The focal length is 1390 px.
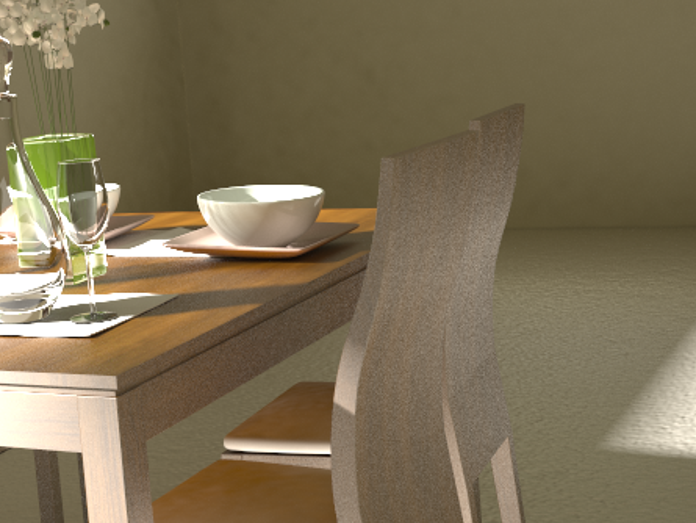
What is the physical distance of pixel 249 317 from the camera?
2.02m

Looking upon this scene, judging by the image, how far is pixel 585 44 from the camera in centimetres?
744

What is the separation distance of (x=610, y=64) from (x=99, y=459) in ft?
19.9

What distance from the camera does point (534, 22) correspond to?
24.7 ft

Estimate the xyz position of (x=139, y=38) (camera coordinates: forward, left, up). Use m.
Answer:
(7.87, 1.19, 1.28)

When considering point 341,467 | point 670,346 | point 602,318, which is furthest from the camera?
point 602,318

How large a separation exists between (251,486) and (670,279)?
165 inches

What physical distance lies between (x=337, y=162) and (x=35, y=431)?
639 cm

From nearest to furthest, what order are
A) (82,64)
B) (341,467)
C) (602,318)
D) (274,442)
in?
(341,467) → (274,442) → (602,318) → (82,64)

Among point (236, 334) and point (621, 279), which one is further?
point (621, 279)

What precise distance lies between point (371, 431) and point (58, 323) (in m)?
0.48

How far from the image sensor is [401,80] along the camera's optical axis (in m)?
7.85

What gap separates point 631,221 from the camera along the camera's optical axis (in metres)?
7.53

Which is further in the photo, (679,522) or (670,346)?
(670,346)

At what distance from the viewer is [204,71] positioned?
8298 millimetres

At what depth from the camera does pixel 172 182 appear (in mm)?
8232

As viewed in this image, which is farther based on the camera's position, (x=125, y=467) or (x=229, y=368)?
(x=229, y=368)

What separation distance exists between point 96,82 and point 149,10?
2.48 ft

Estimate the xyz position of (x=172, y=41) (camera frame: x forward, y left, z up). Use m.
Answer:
(8.23, 1.05, 1.32)

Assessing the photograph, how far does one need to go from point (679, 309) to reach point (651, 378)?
1.03 m

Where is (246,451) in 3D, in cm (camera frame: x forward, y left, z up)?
(253, 19, -34)

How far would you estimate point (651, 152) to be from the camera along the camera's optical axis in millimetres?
7421

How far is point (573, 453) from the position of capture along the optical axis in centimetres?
385
